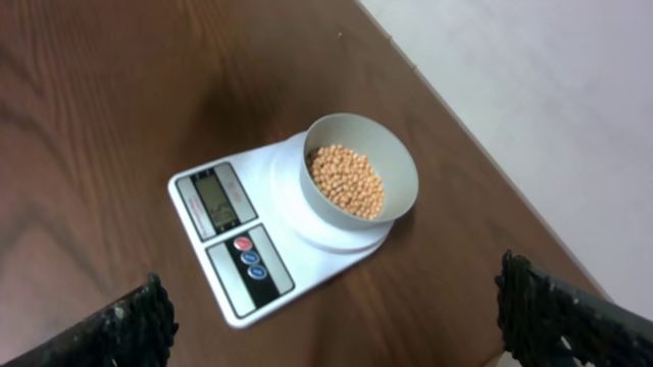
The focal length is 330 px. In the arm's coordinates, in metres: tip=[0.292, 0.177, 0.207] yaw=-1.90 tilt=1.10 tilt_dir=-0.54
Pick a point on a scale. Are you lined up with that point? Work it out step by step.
Scale: at (270, 250)
Going straight down, the gripper lands: below the image
Offset right in the image ≈ 0.026 m
Offset up in the image ≈ 0.100 m
Image right, in the arm's axes = (cos(yaw), sin(yaw)) = (cos(-1.90), sin(-1.90)) = (-0.323, -0.946)
Image up, in the arm's axes = (-sin(yaw), cos(yaw)) = (0.946, -0.323)
Move = offset right × image right + offset up × image up = 0.026 × (-0.323, -0.946) + 0.100 × (0.946, -0.323) = (0.086, -0.057) m
Goal = tip + move = (0.292, 0.177) + (0.086, -0.057) = (0.378, 0.120) m
Distance to move = √(0.086² + (-0.057)²) = 0.103 m
Lined up (within 0.02 m)? 0.103 ≥ 0.02, so no
